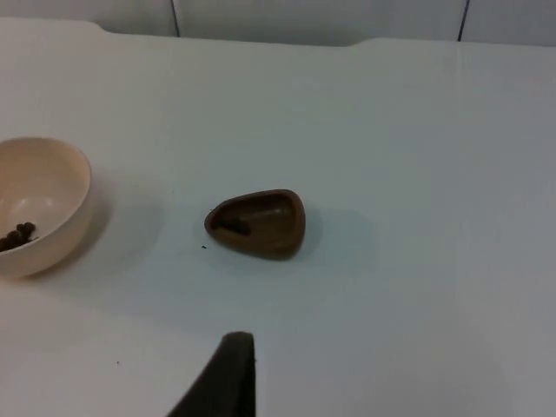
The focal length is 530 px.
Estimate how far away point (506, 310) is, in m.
0.440
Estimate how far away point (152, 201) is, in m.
0.544
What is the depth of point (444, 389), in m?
0.398
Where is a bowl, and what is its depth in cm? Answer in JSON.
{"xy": [57, 187], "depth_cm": 53.9}
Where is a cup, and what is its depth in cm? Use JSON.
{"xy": [258, 224], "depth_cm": 50.1}
